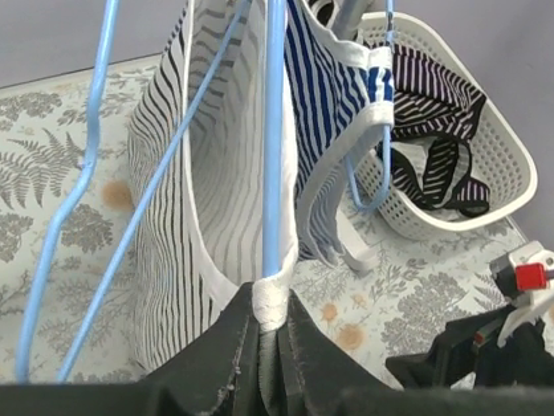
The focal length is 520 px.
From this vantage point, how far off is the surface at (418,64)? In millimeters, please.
678 millimeters

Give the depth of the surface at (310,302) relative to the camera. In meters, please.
0.629 meters

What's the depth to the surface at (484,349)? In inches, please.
15.9 inches

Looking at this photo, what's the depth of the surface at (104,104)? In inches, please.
27.4 inches

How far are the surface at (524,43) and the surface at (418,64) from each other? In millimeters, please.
177 millimeters

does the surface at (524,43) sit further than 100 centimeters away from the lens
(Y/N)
N

